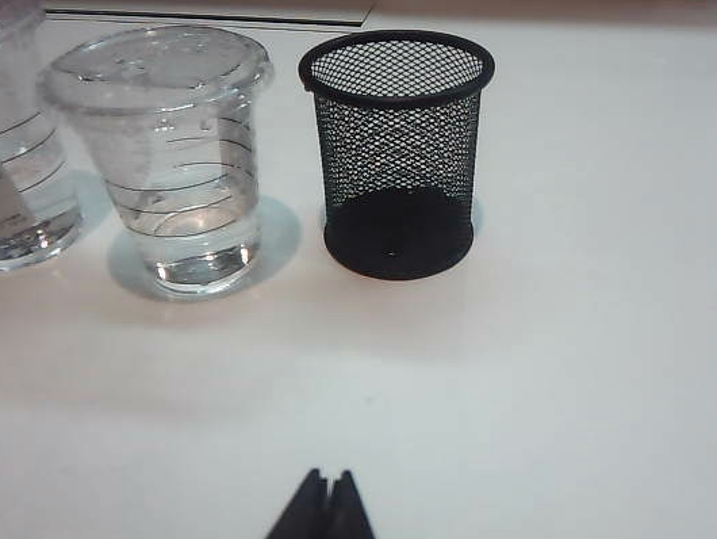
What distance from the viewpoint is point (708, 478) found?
0.220 m

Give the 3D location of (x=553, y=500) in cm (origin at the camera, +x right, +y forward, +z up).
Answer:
(6.9, 21.7, -8.2)

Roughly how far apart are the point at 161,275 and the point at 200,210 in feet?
0.155

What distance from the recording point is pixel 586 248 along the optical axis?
1.071 ft

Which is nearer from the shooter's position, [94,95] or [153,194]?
[94,95]

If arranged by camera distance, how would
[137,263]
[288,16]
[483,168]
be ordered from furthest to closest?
[288,16] > [483,168] > [137,263]

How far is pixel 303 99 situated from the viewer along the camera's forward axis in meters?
0.487

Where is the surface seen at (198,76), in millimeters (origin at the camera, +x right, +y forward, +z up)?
(-64, 248, 77)

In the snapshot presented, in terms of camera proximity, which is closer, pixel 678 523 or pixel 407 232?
pixel 678 523

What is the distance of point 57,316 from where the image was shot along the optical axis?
305 mm

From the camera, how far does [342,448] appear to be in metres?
0.238

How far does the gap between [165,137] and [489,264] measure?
169 millimetres

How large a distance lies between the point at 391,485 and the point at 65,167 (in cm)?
24.1

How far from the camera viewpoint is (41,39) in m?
0.608

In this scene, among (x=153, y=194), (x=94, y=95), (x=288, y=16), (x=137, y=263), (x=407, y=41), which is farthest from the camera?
(x=288, y=16)

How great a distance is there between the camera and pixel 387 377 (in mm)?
265

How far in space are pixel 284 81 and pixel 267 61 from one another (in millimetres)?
256

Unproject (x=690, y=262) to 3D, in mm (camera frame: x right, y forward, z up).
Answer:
(173, 314, 4)

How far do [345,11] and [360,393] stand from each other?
20.08 inches

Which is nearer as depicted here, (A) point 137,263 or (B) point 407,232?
(B) point 407,232

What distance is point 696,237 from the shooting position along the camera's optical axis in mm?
330

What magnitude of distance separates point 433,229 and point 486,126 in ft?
0.551

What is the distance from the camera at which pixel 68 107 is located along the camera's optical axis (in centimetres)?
24.2
